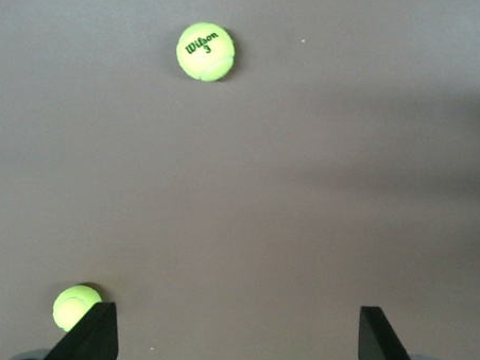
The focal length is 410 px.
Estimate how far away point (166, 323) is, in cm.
65.8
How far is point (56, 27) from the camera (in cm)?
53.0
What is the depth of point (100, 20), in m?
0.53
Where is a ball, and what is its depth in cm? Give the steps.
Position in the image: (205, 51)
Opposite edges: (205, 22), (205, 81)
Span in pixels = 81 - 22 = 59 px
True span ≈ 6.8 cm
Depth = focal length * true span / span in pixels = 410 * 6.8 / 59 = 47.3 cm
